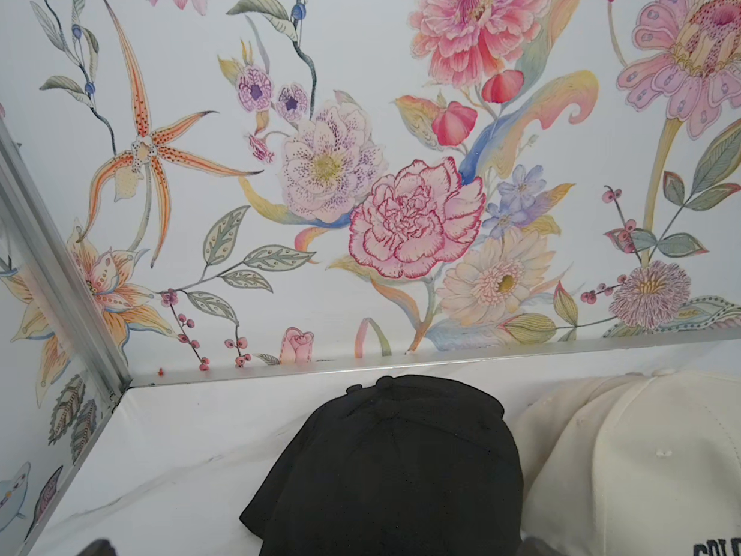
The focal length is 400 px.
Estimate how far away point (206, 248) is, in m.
0.502
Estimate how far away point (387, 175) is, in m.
0.449
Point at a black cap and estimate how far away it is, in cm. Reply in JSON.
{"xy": [381, 512], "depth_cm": 23.9}
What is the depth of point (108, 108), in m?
0.424
